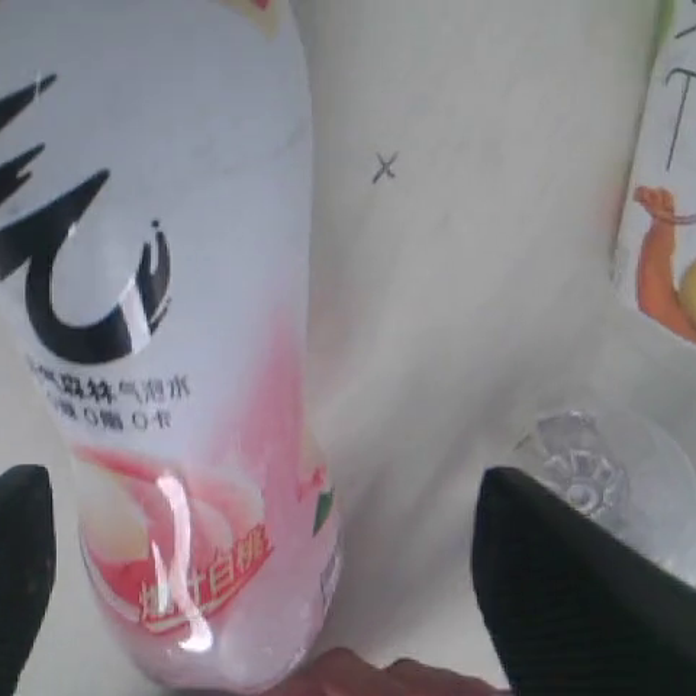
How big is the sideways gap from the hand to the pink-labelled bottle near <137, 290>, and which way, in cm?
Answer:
left 2.0 cm
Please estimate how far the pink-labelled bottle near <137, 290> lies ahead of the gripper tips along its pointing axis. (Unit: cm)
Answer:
0.8 cm
